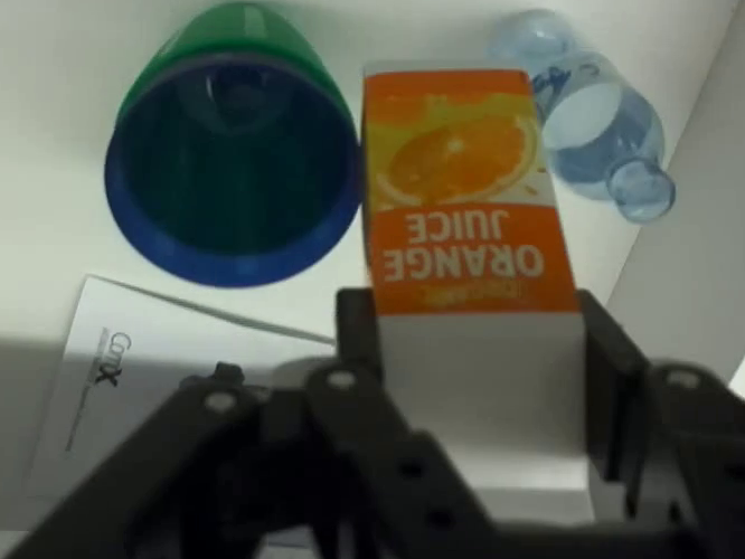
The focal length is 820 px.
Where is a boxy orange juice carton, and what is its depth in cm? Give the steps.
Position in the image: (470, 273)
Endpoints: (377, 308), (572, 280)
Apparent span = √((572 − 377)² + (308 − 280)²) = 197 px
Physical span ≈ 3.8 cm
Distance from the camera = focal length × physical span / apparent span = 820 × 3.8 / 197 = 15.8 cm
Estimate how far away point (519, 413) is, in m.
0.151
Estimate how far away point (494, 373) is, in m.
0.152
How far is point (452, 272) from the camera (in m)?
0.161
